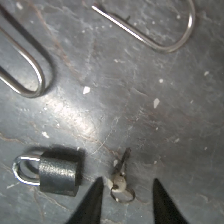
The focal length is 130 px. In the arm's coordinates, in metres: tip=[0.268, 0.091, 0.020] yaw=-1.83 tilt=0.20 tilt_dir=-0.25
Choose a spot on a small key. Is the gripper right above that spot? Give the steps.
Small key: pixel (121, 170)
Spot straight below the gripper: (126, 171)
Error right in the image ≈ -0.004 m
Error up in the image ≈ 0.001 m
Image right, in the arm's axes = (cos(yaw), sin(yaw)) = (cos(-1.83), sin(-1.83)) = (-0.256, -0.967)
Image up, in the arm's axes = (-sin(yaw), cos(yaw)) = (0.967, -0.256)
Move = error right × image right + error up × image up = -0.004 × (-0.256, -0.967) + 0.001 × (0.967, -0.256) = (0.002, 0.004) m
Goal = tip + move = (0.268, 0.091) + (0.002, 0.004) = (0.270, 0.095) m
Distance to move = √(0.002² + 0.004²) = 0.004 m
Lined up (within 0.02 m)? 0.004 < 0.02, so yes
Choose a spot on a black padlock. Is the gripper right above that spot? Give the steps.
Black padlock: pixel (58, 172)
Spot straight below the gripper: (126, 171)
Error right in the image ≈ -0.051 m
Error up in the image ≈ 0.006 m
Image right, in the arm's axes = (cos(yaw), sin(yaw)) = (cos(-1.83), sin(-1.83)) = (-0.256, -0.967)
Image up, in the arm's axes = (-sin(yaw), cos(yaw)) = (0.967, -0.256)
Move = error right × image right + error up × image up = -0.051 × (-0.256, -0.967) + 0.006 × (0.967, -0.256) = (0.019, 0.048) m
Goal = tip + move = (0.268, 0.091) + (0.019, 0.048) = (0.287, 0.139) m
Distance to move = √(0.019² + 0.048²) = 0.052 m
Lined up (within 0.02 m)? 0.052 ≥ 0.02, so no
